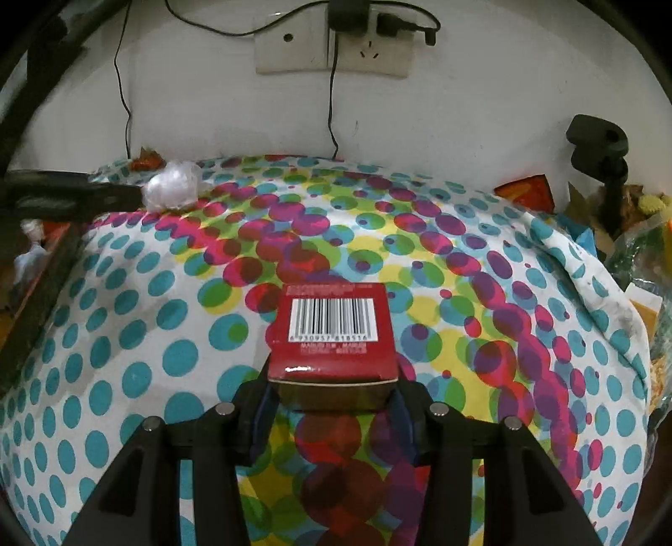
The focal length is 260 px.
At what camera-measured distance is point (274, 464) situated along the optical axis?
0.315ft

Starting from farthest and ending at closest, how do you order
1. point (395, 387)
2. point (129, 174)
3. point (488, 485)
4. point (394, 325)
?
point (129, 174) > point (394, 325) > point (395, 387) > point (488, 485)

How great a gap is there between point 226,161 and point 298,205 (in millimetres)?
166

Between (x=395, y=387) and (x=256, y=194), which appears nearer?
(x=395, y=387)

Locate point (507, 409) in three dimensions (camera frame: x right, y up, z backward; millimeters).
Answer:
(98, -66, -108)

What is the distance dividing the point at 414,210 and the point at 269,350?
6.96 inches

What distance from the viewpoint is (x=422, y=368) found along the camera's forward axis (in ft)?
0.419

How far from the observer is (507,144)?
0.213 m

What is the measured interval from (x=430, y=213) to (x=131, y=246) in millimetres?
288

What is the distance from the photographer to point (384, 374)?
8.0 cm

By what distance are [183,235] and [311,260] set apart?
0.121 metres

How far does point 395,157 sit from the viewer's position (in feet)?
0.886

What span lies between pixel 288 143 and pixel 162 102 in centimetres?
22.0

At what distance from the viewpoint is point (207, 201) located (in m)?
0.231

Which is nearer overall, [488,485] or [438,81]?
[488,485]

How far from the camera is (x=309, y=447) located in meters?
0.102

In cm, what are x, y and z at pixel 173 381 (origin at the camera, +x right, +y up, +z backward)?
(-8.8, -5.1, -11.8)

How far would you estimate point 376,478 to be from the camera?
92 mm

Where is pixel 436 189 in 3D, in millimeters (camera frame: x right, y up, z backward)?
(116, 112, -253)

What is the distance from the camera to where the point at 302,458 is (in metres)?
0.099

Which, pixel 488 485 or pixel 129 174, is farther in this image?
pixel 129 174

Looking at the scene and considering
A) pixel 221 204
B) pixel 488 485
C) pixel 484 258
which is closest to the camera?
pixel 488 485

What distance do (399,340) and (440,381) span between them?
33 millimetres
